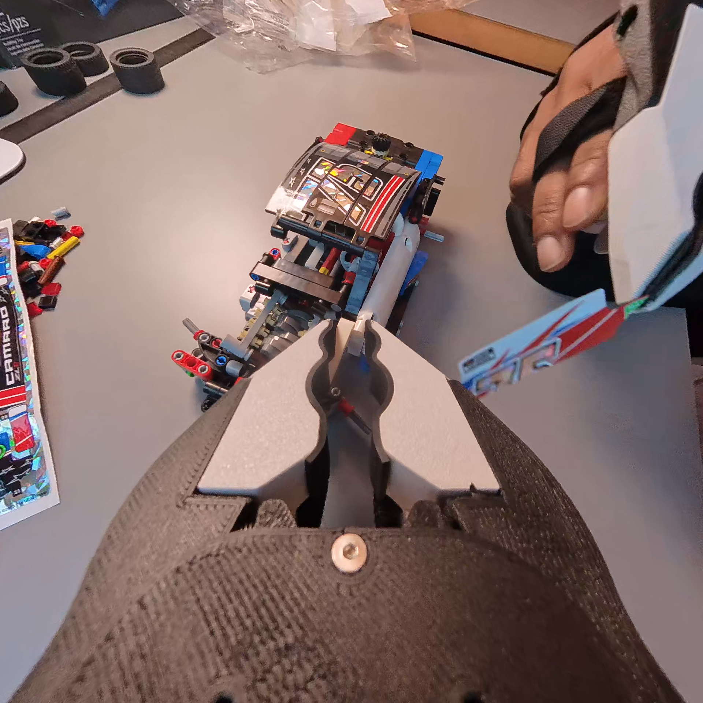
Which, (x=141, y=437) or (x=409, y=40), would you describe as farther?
(x=409, y=40)

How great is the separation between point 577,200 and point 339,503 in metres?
0.180

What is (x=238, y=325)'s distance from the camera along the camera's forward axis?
0.661 feet

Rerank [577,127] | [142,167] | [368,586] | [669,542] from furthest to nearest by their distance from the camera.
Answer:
[142,167] → [669,542] → [577,127] → [368,586]

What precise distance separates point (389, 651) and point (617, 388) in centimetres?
24.5

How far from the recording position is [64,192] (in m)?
0.241

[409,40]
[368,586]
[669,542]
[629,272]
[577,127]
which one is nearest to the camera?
[368,586]

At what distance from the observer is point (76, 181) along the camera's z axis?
0.248 m

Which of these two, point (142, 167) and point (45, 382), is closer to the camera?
point (45, 382)

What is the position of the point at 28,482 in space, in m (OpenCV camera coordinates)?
(-0.163, 0.066, 0.149)

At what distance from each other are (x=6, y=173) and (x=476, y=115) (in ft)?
1.534

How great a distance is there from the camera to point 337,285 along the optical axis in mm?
164

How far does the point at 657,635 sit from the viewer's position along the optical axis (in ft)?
0.474

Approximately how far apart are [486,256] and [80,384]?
304 millimetres

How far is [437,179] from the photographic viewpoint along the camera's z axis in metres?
0.207

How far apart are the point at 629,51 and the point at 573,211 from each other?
0.171 ft

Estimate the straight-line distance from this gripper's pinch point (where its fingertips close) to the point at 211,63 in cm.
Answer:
42.5

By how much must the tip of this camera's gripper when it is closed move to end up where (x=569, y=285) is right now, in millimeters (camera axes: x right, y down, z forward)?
(171, -37, 79)

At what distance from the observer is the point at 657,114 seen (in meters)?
0.097

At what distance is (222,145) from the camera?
28.8 centimetres

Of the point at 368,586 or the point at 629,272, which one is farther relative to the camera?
the point at 629,272

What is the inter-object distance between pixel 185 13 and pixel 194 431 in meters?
0.559

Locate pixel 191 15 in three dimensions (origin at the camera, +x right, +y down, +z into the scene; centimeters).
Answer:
(-20.2, -42.5, 37.3)

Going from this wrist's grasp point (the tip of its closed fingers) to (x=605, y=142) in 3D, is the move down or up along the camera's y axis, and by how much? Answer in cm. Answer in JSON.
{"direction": "up", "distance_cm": 6.9}

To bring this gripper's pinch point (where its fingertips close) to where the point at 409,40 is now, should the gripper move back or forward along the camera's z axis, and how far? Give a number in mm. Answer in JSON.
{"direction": "forward", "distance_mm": 230}

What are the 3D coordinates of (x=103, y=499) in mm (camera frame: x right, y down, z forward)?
(-126, 75, 150)

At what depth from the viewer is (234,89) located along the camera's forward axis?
33.5 centimetres
